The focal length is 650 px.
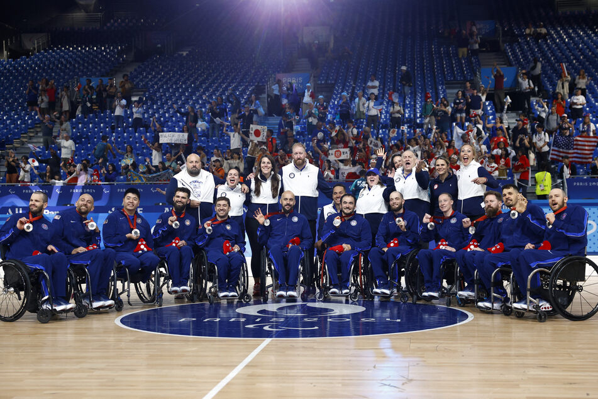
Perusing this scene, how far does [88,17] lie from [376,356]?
2787 cm

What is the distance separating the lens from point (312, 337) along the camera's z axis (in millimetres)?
5336

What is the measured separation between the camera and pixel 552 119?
572 inches

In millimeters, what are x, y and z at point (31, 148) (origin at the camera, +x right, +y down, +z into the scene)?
(-7004, -1327, 17094)

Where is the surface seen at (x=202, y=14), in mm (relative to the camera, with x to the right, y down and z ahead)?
(-4227, -8136, 28656)

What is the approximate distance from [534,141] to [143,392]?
38.7 feet

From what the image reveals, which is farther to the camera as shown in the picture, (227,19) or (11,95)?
(227,19)

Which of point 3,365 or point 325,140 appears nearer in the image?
point 3,365

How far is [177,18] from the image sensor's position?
92.6 ft

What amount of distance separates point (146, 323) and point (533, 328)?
3545 millimetres

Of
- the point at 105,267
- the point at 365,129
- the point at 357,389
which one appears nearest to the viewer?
the point at 357,389

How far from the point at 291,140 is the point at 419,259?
7852 millimetres

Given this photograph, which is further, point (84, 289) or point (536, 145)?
point (536, 145)

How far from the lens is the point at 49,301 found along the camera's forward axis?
636 centimetres

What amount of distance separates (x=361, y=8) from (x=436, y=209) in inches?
834

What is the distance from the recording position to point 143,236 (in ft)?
24.6

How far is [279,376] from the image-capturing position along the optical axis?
3.98 metres

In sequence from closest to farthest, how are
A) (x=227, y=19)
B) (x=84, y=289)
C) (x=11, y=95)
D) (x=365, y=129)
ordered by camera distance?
(x=84, y=289), (x=365, y=129), (x=11, y=95), (x=227, y=19)

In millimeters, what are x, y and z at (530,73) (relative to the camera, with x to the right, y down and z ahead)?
(6064, -3288, 17094)

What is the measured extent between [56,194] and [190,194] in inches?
265

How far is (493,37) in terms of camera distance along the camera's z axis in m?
21.8

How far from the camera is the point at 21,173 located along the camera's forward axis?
51.3 feet

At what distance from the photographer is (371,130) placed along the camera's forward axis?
1589 cm
